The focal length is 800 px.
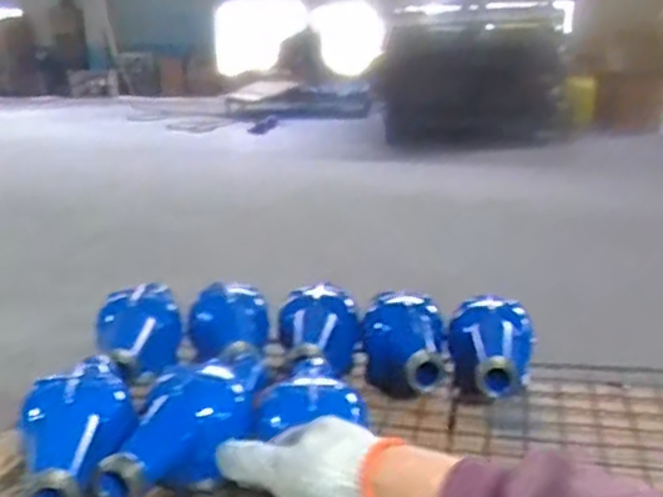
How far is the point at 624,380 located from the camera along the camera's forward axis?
33.80 inches

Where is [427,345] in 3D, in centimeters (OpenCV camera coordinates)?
(9.8, 9.8, 81.1)

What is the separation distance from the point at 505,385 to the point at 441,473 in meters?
0.341

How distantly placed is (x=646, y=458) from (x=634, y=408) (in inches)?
3.76

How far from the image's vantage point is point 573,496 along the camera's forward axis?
0.358m

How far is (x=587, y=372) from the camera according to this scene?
2.864ft

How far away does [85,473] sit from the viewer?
0.592 metres

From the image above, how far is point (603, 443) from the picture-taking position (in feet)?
2.433

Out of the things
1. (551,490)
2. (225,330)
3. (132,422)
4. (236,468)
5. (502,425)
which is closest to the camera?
(551,490)

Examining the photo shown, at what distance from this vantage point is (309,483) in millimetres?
476

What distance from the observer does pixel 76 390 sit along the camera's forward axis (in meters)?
0.656

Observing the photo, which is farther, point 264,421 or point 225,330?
point 225,330

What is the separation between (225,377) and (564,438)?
32.3cm

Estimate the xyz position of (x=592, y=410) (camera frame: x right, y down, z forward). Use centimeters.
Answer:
(26.1, 16.2, 79.5)

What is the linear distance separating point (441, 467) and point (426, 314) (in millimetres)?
424

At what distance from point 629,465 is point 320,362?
0.970 ft

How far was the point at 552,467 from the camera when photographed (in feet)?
1.251

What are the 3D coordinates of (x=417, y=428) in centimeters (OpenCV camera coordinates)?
(8.3, 17.4, 77.0)

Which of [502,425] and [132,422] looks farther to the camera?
[502,425]

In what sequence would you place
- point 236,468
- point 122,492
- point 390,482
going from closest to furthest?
point 390,482
point 236,468
point 122,492

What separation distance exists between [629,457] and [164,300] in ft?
1.660

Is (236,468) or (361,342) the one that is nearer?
(236,468)

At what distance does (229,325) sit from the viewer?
87.2cm
